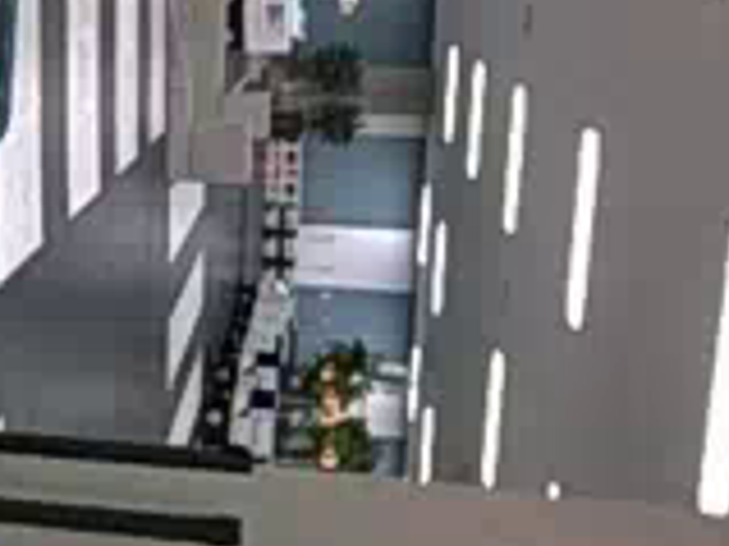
Operator: 4.3 m: is the spot at [630, 364] farther than that from the camera?
Robot: Yes
Operator: Measure the spot at [350, 424] to the spot at [676, 295], straight line.
Robot: 6.46 m
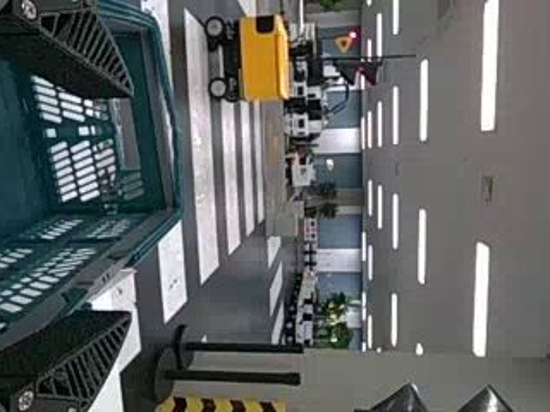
Operator: 1.7 m: is the spot at [203, 193] farther than that from the camera?
Robot: Yes
Operator: Measure the spot at [203, 193] to the spot at [171, 249], straight line.
Robot: 0.82 m
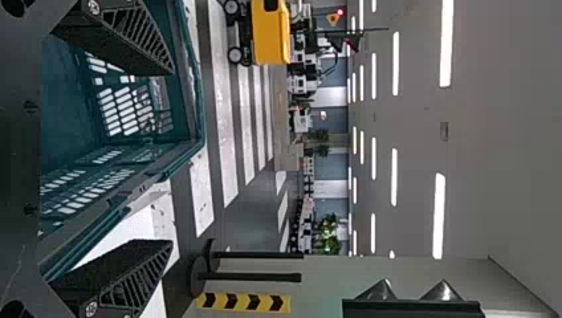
Operator: 2 m: is the spot at [497, 269] farther than that from the camera?
Robot: Yes
Operator: Measure the spot at [396, 102] to the spot at [308, 260], straight line.
Robot: 4.22 m
